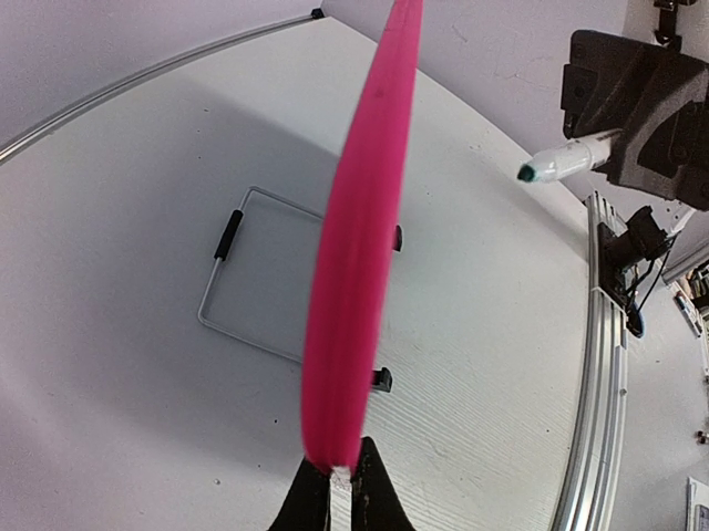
**Question:** What's the camera depth reading for the white marker @ (582, 154)? Report lengths in centimetres.
**Answer:** 8.5 cm

**Question:** For alignment with the white marker @ (582, 154), is a left correction of the hand required? Write 1 for yes and 0 for no.
**Answer:** 0

**Question:** In the gripper frame, how far must I translate up or down so I'm aligned with the white marker @ (582, 154)? Report lengths in centimetres.
**Answer:** up: 7.6 cm

